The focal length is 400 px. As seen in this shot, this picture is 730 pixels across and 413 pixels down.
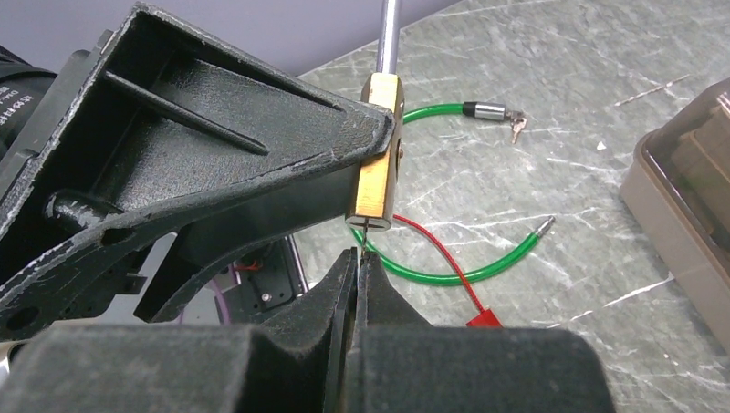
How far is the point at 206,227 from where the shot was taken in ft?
0.58

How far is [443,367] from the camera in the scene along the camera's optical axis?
1.22 inches

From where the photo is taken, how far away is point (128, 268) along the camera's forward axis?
0.16 meters

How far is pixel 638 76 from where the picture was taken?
52.9 centimetres

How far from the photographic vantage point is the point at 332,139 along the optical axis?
11.7 cm

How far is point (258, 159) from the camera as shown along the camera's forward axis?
118 mm

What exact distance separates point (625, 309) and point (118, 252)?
0.50 metres

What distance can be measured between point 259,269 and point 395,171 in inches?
18.65

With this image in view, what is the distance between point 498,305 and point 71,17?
647 mm

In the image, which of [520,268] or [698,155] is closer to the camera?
[698,155]

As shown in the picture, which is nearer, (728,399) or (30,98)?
(30,98)

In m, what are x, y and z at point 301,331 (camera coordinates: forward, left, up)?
(0.073, 0.012, -0.023)

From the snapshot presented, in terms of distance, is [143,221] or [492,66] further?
[492,66]

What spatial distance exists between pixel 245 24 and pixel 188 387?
25.86 inches

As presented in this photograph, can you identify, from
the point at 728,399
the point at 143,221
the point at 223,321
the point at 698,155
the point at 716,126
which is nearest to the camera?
the point at 143,221

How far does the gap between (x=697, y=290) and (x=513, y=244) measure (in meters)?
0.19

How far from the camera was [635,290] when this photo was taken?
0.44 meters

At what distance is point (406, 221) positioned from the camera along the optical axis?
0.53 meters

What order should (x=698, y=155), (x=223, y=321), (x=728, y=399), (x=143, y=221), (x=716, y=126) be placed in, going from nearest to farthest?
(x=143, y=221) → (x=716, y=126) → (x=698, y=155) → (x=728, y=399) → (x=223, y=321)

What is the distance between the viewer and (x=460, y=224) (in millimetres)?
521

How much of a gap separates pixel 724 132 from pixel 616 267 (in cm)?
20.1

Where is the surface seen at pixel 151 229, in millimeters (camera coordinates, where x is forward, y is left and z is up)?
(115, 61, -7)

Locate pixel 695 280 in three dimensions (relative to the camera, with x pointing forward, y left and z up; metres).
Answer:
(0.391, -0.338, -0.075)
